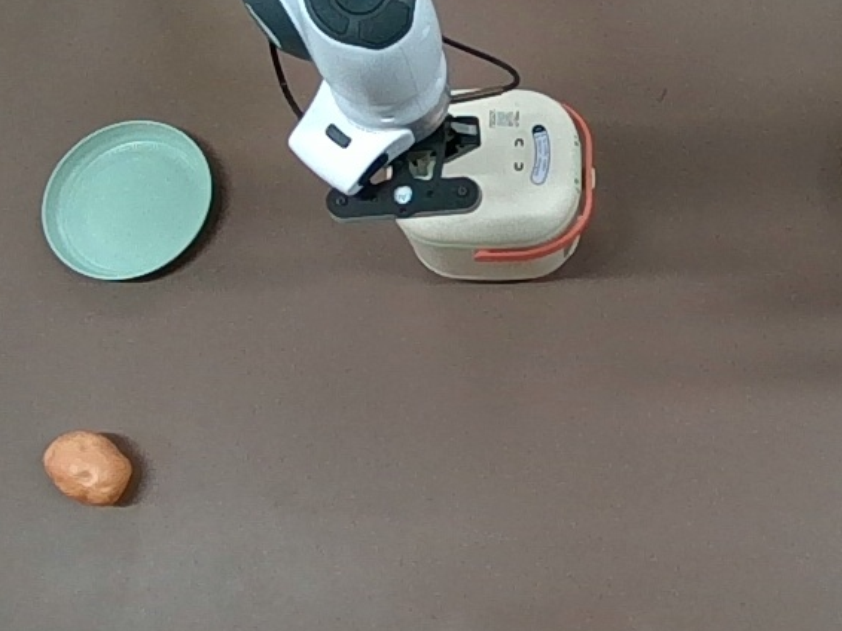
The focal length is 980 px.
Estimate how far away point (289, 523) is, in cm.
102.9
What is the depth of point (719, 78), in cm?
120.1
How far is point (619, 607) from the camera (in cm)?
99.2
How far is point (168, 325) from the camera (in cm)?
110.8
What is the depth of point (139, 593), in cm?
100.7
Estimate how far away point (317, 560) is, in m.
1.016
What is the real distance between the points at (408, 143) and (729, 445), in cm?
52.6
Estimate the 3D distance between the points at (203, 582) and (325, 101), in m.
0.572
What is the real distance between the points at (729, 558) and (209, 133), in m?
0.773
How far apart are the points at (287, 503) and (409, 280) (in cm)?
27.2
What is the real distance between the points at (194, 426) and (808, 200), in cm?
73.7
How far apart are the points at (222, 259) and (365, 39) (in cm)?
62.7
